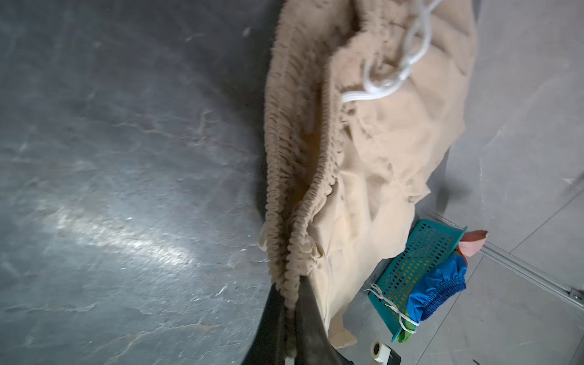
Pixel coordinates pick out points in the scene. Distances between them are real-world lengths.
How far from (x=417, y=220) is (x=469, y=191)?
0.581 ft

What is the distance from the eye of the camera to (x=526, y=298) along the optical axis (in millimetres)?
661

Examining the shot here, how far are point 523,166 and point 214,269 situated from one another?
0.649m

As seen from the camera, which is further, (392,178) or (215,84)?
(392,178)

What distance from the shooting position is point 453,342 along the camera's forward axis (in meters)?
0.685

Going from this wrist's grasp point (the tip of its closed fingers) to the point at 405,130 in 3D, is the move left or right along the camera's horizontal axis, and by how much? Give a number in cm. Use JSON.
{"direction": "right", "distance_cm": 10.6}

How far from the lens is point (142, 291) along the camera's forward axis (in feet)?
0.466

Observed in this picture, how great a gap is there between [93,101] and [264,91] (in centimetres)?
8.7

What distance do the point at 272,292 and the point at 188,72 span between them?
0.108m

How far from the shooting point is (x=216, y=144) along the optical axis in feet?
0.434

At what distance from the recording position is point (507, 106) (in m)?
0.387

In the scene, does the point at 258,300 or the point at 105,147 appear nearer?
the point at 105,147

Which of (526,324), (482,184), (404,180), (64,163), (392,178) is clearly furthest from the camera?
(526,324)

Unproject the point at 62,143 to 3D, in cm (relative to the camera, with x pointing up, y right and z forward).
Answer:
(1.3, -10.1, 8.9)

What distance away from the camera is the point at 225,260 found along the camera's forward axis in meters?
0.180

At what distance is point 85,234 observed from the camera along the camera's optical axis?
0.108 meters

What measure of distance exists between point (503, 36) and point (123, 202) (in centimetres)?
51.9

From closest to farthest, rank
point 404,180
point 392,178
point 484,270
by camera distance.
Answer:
point 392,178
point 404,180
point 484,270

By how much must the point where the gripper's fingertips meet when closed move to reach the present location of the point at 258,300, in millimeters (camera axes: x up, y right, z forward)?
(-86, -38, 144)

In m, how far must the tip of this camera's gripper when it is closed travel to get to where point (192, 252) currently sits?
0.096

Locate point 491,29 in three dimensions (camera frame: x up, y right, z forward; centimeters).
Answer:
(21.3, 31.6, 32.1)

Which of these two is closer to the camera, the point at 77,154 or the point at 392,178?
the point at 77,154

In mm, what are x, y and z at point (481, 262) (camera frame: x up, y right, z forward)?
(-305, 698, 751)

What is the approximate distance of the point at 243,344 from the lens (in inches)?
10.18

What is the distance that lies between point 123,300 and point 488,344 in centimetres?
99.3

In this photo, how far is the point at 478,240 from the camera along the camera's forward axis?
53.1 cm

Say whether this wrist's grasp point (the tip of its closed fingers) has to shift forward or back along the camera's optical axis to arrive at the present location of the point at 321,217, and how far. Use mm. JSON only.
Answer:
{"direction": "forward", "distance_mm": 45}
